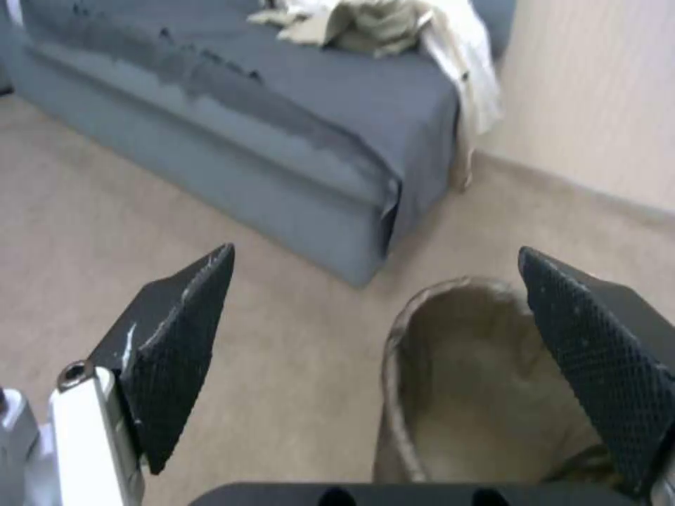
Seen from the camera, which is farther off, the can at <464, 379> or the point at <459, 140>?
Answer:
point at <459, 140>
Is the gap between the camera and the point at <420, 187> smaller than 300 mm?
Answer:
no
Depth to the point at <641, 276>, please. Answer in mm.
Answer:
874
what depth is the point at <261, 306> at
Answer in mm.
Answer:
710
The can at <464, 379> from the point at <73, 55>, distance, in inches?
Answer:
44.5
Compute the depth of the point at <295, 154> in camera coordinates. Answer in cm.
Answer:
66.4
